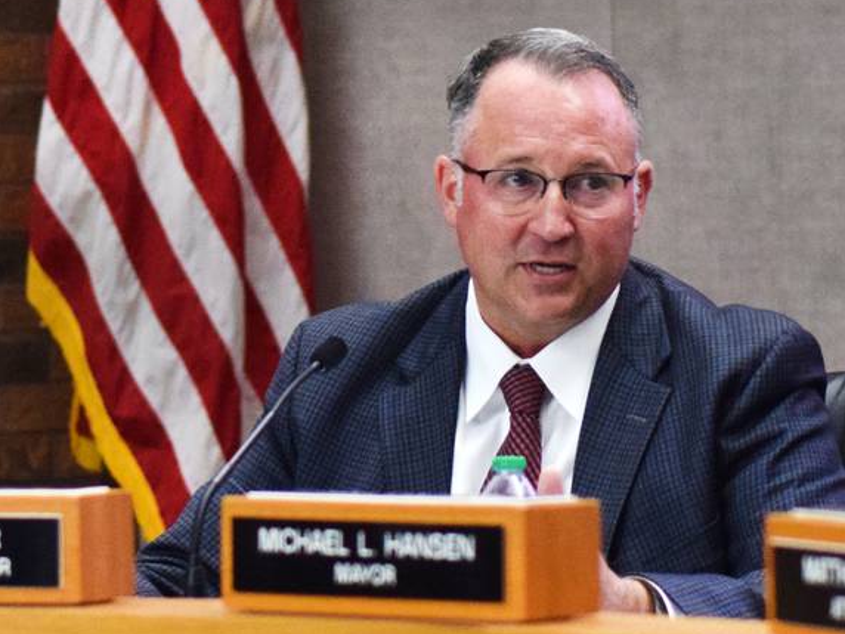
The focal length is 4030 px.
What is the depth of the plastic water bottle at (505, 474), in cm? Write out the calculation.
Opposite edges: (481, 489), (535, 489)
Physical size ≈ 4.9 cm
Size in the image = 535 - 481 = 54 px
Distance = focal length · physical size / size in the image = 4030 · 4.9 / 54 = 365.7 cm
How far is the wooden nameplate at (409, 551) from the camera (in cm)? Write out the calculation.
Opposite edges: (221, 555), (601, 562)
Physical size ≈ 30.3 cm
Size in the image = √((601 - 221)² + (562 - 555)²) = 380 px
Distance = focal length · physical size / size in the image = 4030 · 30.3 / 380 = 321.3 cm
